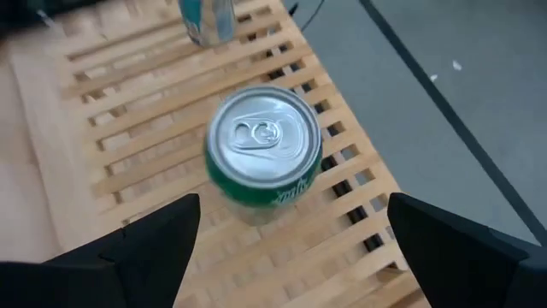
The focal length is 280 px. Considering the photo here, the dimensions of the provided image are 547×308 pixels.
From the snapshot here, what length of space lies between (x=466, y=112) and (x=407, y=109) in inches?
12.52

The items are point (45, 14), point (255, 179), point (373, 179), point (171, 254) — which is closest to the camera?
point (171, 254)

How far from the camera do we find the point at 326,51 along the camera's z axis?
1513 millimetres

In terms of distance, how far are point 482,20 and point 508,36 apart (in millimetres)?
171

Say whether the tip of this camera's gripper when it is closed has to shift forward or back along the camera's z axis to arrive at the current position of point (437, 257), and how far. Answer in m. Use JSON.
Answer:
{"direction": "back", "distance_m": 0.029}

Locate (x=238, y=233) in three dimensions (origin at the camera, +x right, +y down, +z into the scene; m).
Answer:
(-0.029, 0.066, 0.238)

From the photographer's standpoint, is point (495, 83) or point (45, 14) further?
point (495, 83)

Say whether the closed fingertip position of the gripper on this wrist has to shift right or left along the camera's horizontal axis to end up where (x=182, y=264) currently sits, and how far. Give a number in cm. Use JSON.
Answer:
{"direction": "left", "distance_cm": 4.0}

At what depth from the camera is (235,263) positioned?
230 millimetres

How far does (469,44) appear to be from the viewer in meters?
1.590

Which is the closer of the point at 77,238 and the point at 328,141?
the point at 328,141

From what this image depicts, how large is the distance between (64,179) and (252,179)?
0.412m

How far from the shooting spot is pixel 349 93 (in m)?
1.430

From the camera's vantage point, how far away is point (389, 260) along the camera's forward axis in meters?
0.240

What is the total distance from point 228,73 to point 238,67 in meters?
0.015

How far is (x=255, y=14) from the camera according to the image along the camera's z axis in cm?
32.0

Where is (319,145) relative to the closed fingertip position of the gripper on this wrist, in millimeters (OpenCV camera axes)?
(13, -24, 27)

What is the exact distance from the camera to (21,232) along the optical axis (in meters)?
0.386

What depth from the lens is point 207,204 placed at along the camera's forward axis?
0.247 m

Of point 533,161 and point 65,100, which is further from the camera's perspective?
point 533,161

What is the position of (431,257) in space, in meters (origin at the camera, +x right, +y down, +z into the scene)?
(0.048, 0.031, 0.083)

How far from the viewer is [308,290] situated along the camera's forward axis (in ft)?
0.753

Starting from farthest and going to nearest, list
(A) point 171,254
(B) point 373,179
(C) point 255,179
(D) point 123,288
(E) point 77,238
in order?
(E) point 77,238 > (B) point 373,179 > (C) point 255,179 > (A) point 171,254 > (D) point 123,288

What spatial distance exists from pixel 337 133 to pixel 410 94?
54.03 inches

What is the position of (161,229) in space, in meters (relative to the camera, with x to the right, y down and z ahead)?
(-0.030, 0.020, 0.077)

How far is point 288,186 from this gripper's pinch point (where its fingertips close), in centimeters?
2.4

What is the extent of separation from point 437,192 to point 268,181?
138.9 centimetres
